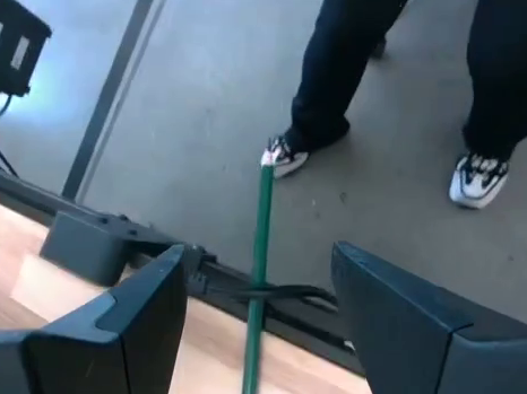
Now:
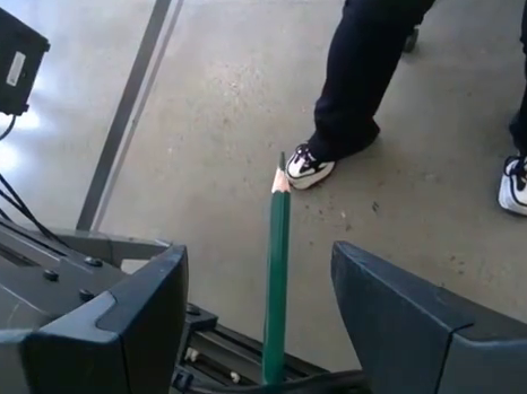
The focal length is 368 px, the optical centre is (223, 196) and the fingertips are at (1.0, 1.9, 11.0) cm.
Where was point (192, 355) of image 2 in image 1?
[203, 276]
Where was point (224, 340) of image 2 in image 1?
[225, 268]
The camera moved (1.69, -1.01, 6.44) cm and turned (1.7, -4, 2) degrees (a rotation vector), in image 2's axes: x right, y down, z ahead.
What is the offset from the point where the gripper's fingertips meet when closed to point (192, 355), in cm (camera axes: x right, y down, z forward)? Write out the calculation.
Same point in image 1: (203, 276)
Lens distortion: small
With the camera's turn undone = (203, 276) rotated by (-1.7, 4, -2) degrees = (232, 288)
Shift in y = 288 − 355 = -67 px
Pixels from centre = 288 − 196 = 92 px
Depth = (focal length × move down − pixels from centre × move ahead) / shift = (368 × (-1.01) − 92 × 6.44) / (-67) = (-371.68 − 592.48) / (-67) = -964.16 / (-67) = 14.4 cm
Right of the camera = (x − centre x) × depth / focal length = (192 − 223) × 14.4 / 368 = -1.2 cm
Down from the camera = (y − centre y) × depth / focal length = (355 − 196) × 14.4 / 368 = 6.2 cm
Offset = (right, down, depth) − fingertips = (-1.2, 6.2, 14.4) − (1.0, 1.9, 11.0) = (-2.2, 4.3, 3.4) cm
Is that point where the fingertips would close? no
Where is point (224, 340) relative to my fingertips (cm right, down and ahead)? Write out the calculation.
Same point in image 1: (225, 268)
Lens distortion: small
With the camera's turn undone = (225, 268) rotated by (-1.7, 4, -2) degrees = (254, 279)
Shift in y = 279 − 340 = -61 px
Pixels from centre = 279 − 196 = 83 px
Depth = (focal length × move down − pixels from centre × move ahead) / shift = (368 × (-1.01) − 83 × 6.44) / (-61) = (-371.68 − 534.52) / (-61) = -906.2 / (-61) = 14.9 cm
Right of the camera = (x − centre x) × depth / focal length = (224 − 223) × 14.9 / 368 = 0.0 cm
Down from the camera = (y − centre y) × depth / focal length = (340 − 196) × 14.9 / 368 = 5.8 cm
Offset = (right, down, depth) − fingertips = (0.0, 5.8, 14.9) − (1.0, 1.9, 11.0) = (-1.0, 3.9, 3.9) cm
Is that point where the fingertips would close? no
